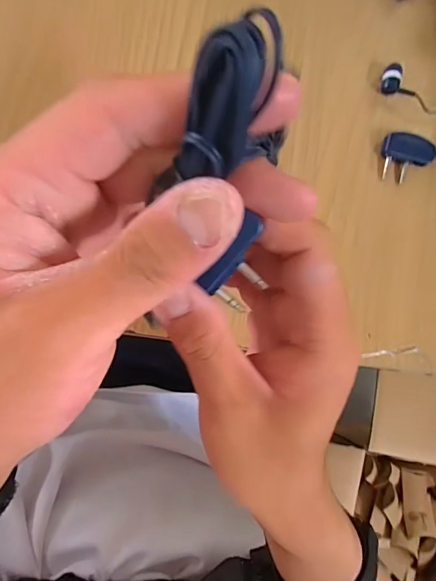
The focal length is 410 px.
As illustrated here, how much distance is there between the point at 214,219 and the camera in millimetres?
104

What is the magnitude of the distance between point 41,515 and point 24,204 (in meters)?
0.309

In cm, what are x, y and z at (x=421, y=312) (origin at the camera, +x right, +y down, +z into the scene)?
(13.8, 1.7, 28.4)

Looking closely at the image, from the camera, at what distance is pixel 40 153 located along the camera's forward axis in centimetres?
10.7

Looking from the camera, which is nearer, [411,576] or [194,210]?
[194,210]

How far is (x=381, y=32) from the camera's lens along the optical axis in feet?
1.008

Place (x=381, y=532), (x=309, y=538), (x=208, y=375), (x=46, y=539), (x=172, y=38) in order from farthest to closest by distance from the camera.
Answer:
1. (x=381, y=532)
2. (x=46, y=539)
3. (x=172, y=38)
4. (x=309, y=538)
5. (x=208, y=375)

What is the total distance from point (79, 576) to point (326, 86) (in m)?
0.402

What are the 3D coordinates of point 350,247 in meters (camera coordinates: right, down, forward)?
(0.087, -0.027, 0.278)

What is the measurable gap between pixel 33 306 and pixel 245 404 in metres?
0.084

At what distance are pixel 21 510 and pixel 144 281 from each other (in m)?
0.314

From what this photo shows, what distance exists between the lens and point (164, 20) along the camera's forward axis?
27.8 cm

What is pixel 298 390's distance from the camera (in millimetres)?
149

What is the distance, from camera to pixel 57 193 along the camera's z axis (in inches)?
4.42

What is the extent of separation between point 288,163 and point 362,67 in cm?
8.9

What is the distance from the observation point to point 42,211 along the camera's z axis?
0.112 m

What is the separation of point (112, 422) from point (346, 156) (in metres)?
0.294

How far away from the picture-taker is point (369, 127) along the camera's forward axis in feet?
0.965

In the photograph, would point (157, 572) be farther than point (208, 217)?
Yes

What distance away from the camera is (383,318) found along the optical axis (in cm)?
27.7

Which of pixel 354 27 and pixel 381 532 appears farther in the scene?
pixel 381 532

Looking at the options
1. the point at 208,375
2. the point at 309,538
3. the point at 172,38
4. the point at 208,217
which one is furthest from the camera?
the point at 172,38

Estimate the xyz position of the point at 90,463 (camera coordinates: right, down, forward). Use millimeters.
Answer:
(-115, 156, 348)
